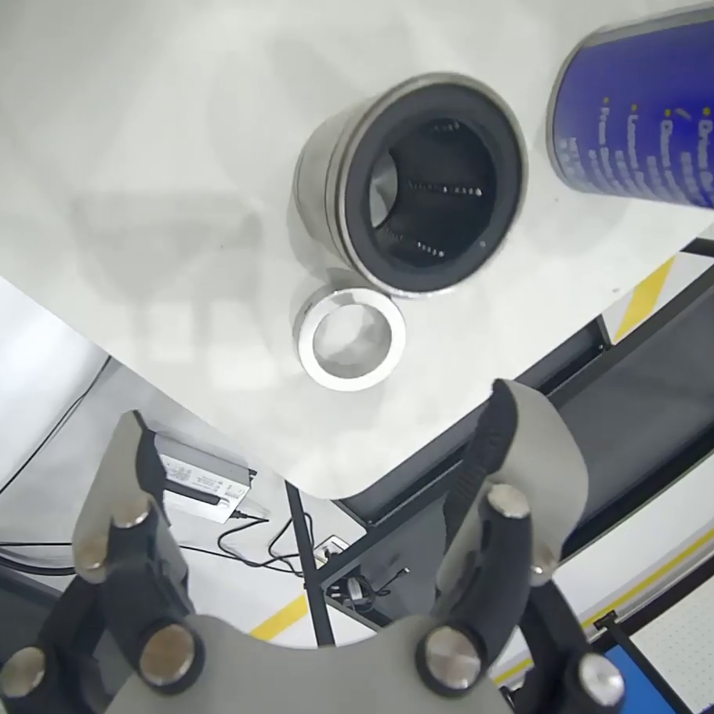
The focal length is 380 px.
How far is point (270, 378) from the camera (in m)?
0.187
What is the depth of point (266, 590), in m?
1.201
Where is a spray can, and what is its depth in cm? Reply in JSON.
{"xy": [671, 78], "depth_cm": 9.6}
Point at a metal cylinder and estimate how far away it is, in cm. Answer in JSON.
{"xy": [410, 185], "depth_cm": 14.0}
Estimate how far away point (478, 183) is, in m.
0.099
